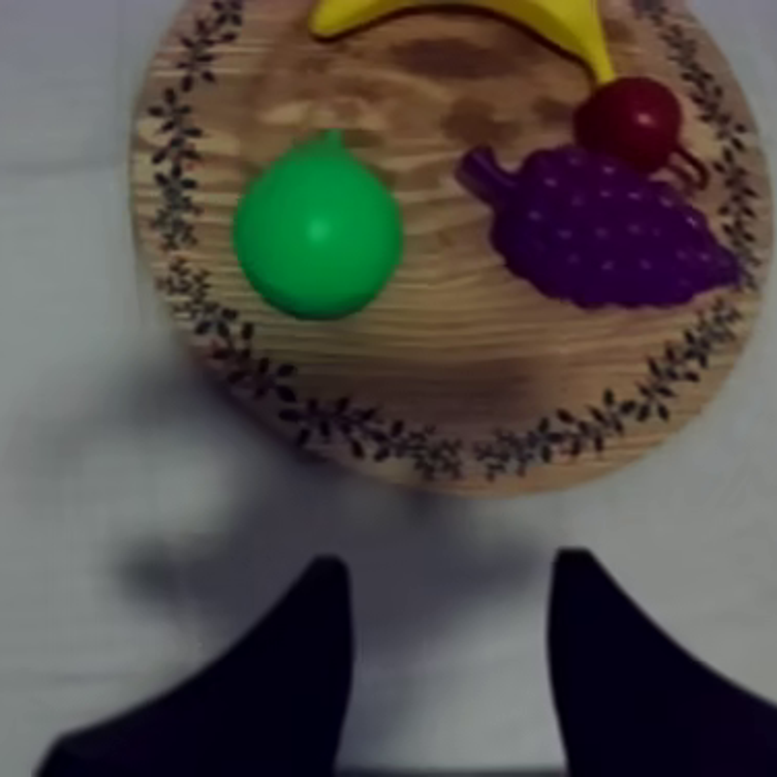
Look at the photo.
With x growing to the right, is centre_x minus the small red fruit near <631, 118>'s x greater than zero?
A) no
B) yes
A)
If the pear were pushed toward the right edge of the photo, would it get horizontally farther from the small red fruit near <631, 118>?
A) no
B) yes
A)
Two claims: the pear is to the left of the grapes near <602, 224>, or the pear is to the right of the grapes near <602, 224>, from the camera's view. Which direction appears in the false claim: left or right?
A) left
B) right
B)
